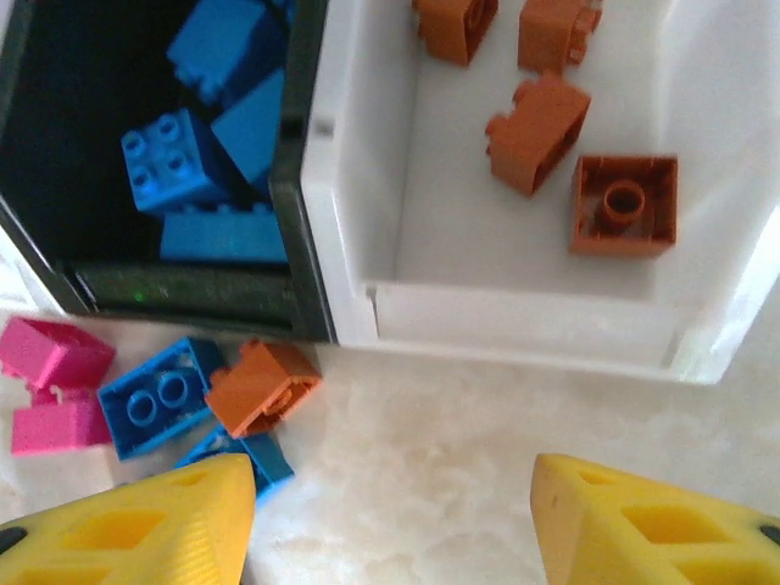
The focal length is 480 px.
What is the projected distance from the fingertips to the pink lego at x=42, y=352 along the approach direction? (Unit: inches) 4.0
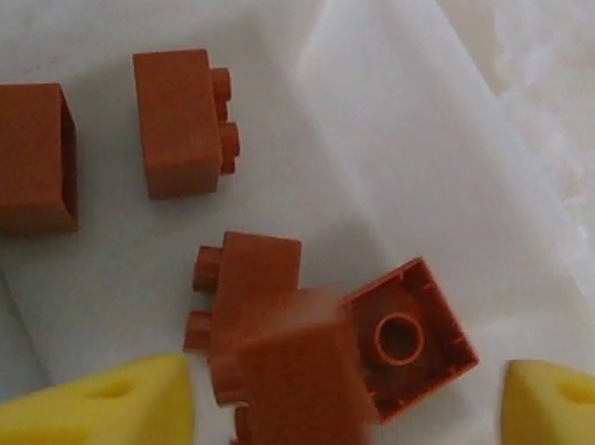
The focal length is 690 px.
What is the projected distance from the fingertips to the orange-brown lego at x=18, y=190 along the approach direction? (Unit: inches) 2.7
